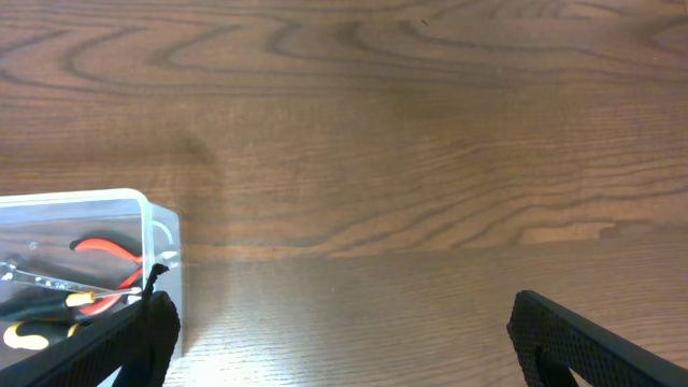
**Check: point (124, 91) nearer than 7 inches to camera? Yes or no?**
No.

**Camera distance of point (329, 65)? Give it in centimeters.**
Approximately 42.8 centimeters.

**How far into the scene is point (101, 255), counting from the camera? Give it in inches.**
The depth is 14.9 inches.

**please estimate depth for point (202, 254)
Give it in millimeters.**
Maybe 386 millimeters.

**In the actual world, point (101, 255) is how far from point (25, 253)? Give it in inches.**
Straight line: 3.2 inches.

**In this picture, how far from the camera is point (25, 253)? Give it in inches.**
Maybe 14.8 inches.

